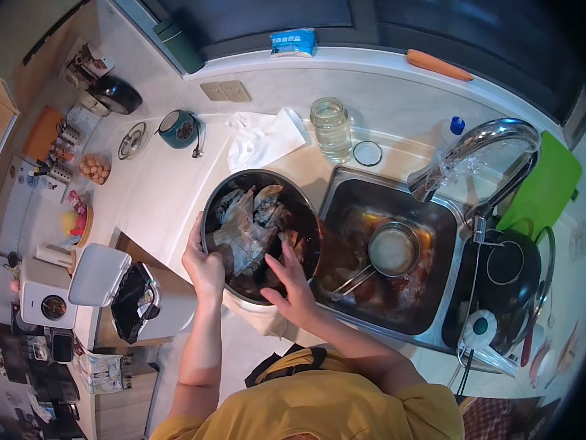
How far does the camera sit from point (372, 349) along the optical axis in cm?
36.5

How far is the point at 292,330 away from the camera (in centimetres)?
50.6

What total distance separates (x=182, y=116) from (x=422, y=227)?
0.999 metres

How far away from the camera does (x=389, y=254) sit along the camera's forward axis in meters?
0.745

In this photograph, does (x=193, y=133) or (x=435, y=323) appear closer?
(x=435, y=323)

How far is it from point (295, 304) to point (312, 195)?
324mm

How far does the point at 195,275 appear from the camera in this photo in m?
0.297

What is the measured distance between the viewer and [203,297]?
29.6 cm

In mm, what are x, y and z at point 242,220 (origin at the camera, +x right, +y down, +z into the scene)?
(-91, 1, 404)

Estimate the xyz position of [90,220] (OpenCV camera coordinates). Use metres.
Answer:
(-1.229, -0.002, 0.957)

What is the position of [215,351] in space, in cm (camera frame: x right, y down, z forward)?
(-12.7, 22.6, 31.9)

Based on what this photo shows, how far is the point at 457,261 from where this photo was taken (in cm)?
47.7

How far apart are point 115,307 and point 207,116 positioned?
107.3cm

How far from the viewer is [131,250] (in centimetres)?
94.6

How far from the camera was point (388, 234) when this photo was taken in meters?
0.764

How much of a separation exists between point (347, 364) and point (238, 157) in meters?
0.661

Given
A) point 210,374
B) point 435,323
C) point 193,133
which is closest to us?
point 210,374

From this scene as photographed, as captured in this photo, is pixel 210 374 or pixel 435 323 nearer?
pixel 210 374

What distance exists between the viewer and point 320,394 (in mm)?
234

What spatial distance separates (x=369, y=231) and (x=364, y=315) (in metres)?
0.285

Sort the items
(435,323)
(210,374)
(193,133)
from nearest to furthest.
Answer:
(210,374) < (435,323) < (193,133)

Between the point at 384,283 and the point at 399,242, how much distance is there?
0.568ft
